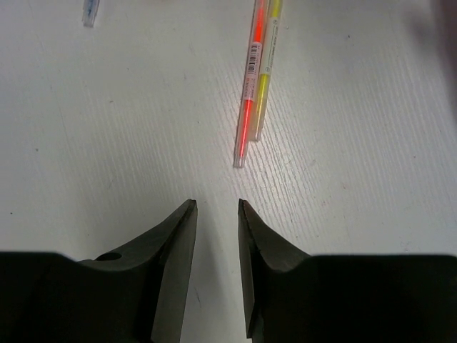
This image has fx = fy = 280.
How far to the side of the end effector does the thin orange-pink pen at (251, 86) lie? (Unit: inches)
0.9 right
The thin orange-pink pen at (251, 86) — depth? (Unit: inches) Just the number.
8.8
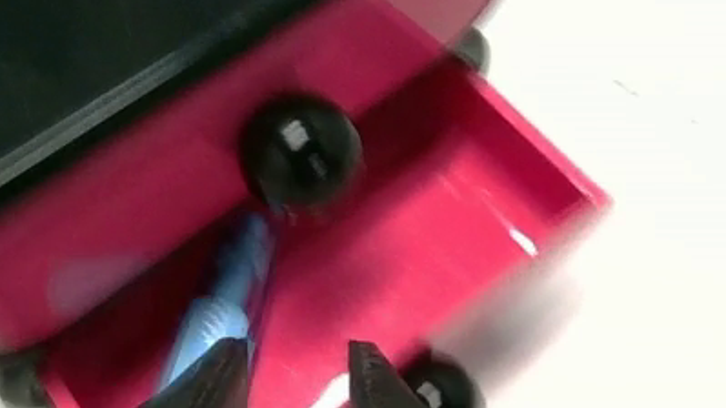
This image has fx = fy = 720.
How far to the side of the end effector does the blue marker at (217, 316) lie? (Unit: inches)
1.0 left
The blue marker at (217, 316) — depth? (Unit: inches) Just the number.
8.6
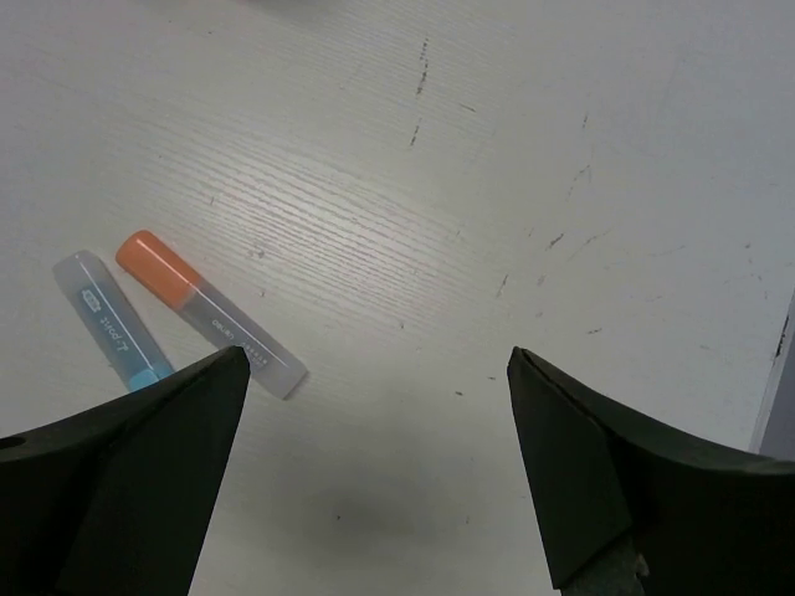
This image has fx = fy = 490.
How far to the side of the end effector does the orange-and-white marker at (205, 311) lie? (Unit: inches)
4.0 left
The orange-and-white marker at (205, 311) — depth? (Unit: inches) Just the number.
10.7
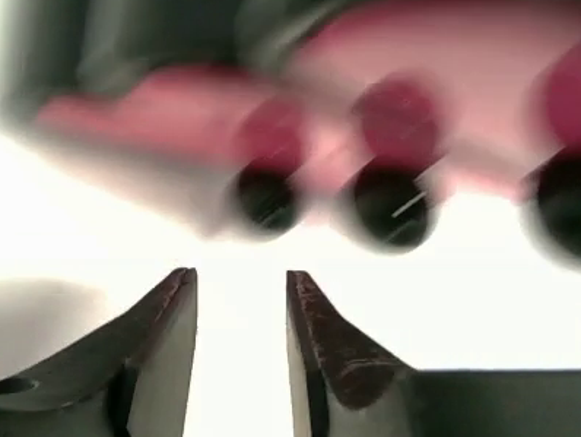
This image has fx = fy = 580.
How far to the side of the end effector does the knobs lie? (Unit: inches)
1.7 right
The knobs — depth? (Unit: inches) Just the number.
6.8
